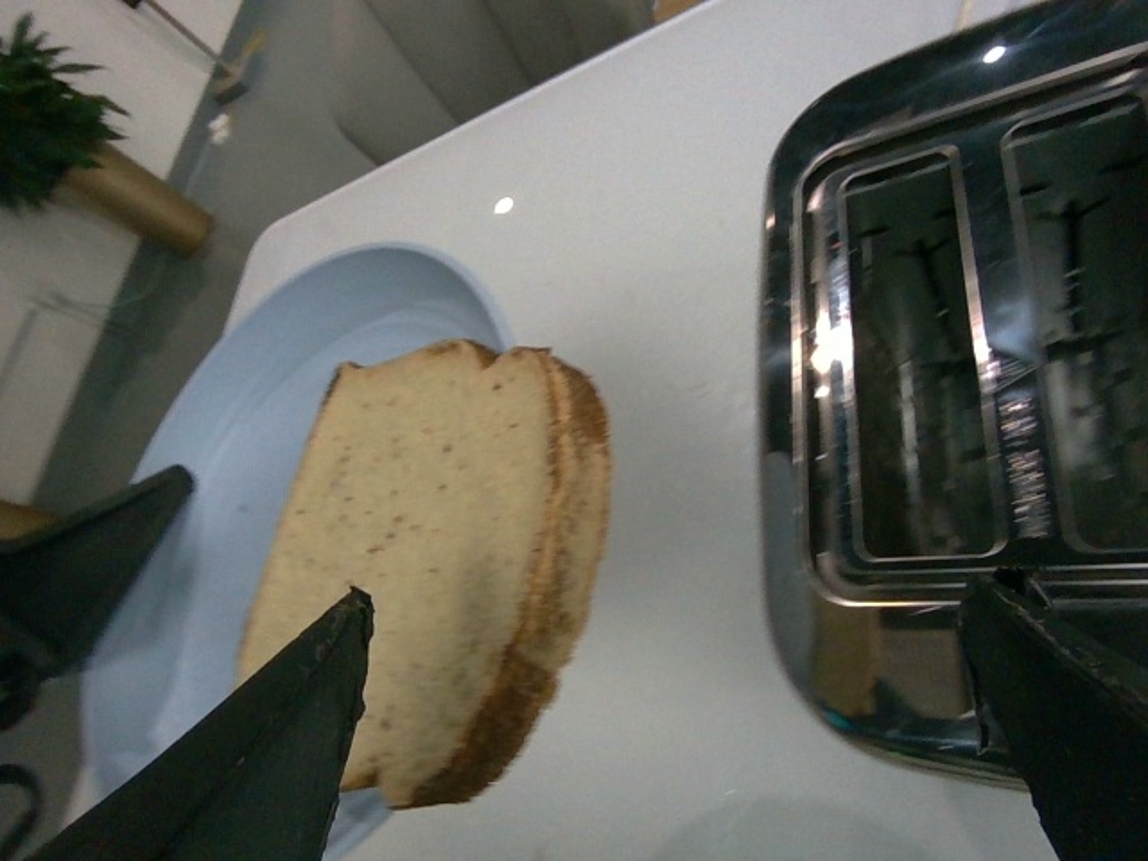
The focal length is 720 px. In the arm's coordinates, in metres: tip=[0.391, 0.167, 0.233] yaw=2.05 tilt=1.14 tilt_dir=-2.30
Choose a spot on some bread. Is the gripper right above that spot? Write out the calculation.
Bread: pixel (447, 539)
Going straight down, the gripper lands at: (886, 707)
Gap right in the image ≈ -0.062 m
Gap up in the image ≈ 0.029 m
Image right, in the arm's axes = (cos(yaw), sin(yaw)) = (cos(2.05), sin(2.05)) = (-0.461, 0.887)
Image up, in the arm's axes = (-sin(yaw), cos(yaw)) = (-0.887, -0.461)
Move = gap right × image right + gap up × image up = -0.062 × (-0.461, 0.887) + 0.029 × (-0.887, -0.461) = (0.003, -0.068) m
Target = tip + move = (0.391, 0.167) + (0.003, -0.068) = (0.394, 0.099) m
Distance to move = √(0.003² + (-0.068)²) = 0.068 m
Lined up (within 0.02 m)? 0.068 ≥ 0.02, so no
